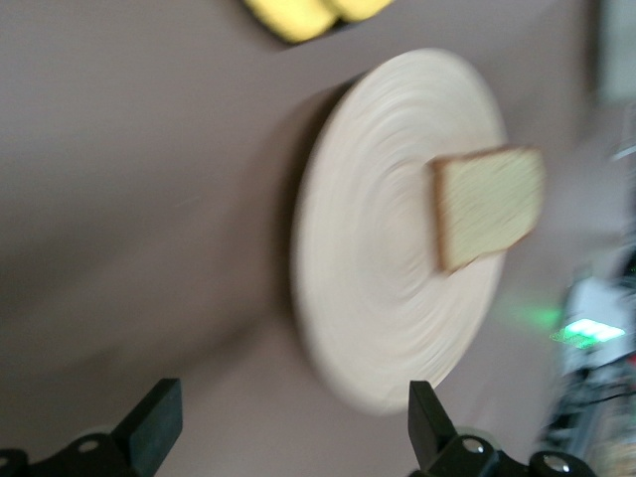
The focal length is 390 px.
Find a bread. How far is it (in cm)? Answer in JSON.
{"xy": [489, 191], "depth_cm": 39.9}
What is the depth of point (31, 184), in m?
0.167
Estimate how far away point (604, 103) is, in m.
0.789
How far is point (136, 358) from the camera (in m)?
0.208
